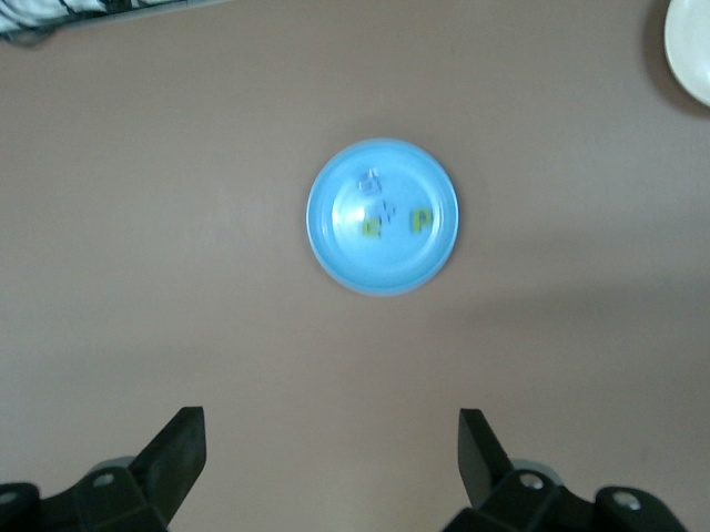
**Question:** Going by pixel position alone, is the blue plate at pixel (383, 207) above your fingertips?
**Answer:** Yes.

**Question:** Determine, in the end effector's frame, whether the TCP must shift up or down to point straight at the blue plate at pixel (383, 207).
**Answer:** Move the gripper up.

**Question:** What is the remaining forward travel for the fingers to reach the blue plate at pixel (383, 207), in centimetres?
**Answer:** Approximately 42.8 centimetres.

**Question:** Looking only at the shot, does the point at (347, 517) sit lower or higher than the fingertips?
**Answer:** In the shot, the point at (347, 517) appears lower than the fingertips.

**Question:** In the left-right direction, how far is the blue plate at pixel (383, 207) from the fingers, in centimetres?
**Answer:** Around 4.3 centimetres to the right.

